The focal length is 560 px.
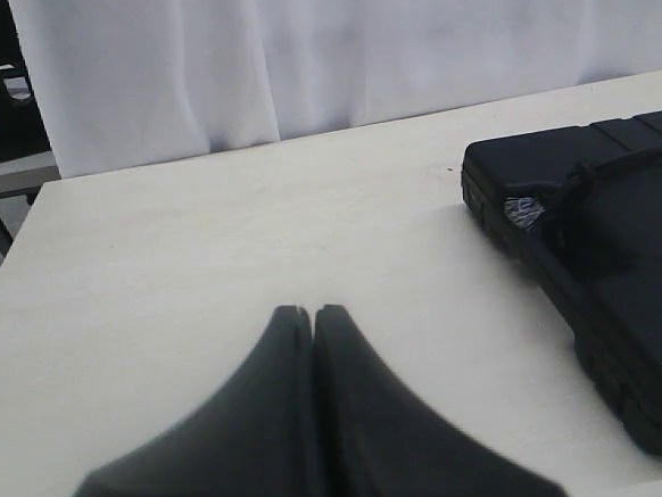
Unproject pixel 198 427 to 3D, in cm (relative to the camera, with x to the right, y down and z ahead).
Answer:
(-1.6, 2.2, 6.9)

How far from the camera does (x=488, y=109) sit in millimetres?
682

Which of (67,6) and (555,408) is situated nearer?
(555,408)

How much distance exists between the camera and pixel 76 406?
1.190 feet

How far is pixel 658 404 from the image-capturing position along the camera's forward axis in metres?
0.270

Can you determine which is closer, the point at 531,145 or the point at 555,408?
the point at 555,408

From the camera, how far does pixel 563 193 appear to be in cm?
37.8

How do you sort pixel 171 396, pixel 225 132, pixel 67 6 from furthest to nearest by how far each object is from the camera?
pixel 225 132
pixel 67 6
pixel 171 396

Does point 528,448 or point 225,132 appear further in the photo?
point 225,132

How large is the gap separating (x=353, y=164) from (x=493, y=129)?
6.62 inches

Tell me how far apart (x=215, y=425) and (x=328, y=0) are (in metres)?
0.608

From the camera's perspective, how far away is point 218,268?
1.541 feet

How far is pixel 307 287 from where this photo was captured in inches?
17.19

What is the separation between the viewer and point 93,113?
0.611 meters

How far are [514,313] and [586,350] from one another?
68 millimetres

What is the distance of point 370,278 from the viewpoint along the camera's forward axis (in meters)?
0.438

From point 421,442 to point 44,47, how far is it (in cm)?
62.3

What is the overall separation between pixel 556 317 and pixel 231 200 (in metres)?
0.326

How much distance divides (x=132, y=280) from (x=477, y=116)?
43.7 centimetres

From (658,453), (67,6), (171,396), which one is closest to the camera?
(658,453)

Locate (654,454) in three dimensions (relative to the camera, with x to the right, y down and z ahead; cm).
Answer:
(16.3, 10.4, 29.5)

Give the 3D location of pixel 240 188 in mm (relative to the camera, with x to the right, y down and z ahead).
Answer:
(-96, -64, 587)

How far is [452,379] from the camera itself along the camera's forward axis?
349 mm
